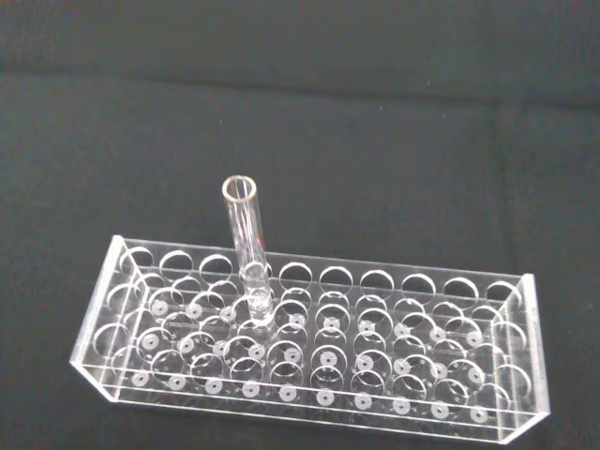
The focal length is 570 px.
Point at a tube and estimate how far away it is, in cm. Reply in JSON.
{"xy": [240, 192], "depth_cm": 28.0}
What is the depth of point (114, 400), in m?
0.364
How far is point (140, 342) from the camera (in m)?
0.373
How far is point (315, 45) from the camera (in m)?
0.557
